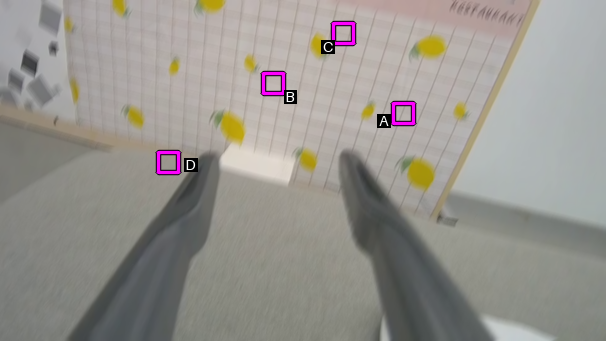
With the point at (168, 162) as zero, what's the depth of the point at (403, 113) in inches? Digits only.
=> 16.9
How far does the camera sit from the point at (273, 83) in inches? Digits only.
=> 34.7
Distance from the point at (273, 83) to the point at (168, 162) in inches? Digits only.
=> 19.7
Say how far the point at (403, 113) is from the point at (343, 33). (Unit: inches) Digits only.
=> 11.1
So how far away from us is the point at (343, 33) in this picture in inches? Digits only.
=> 31.5
